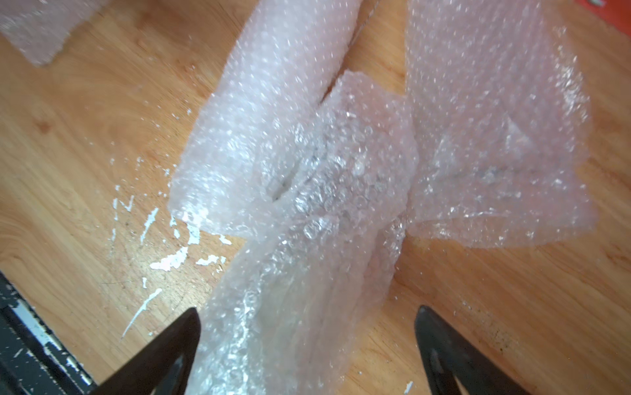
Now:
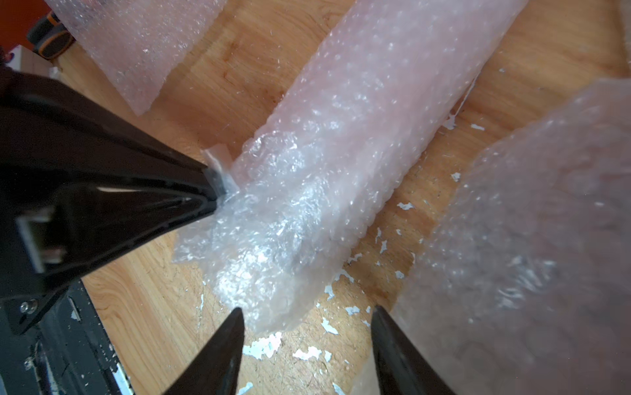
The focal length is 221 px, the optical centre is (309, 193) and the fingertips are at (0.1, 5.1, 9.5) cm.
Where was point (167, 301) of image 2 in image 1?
[76, 237]
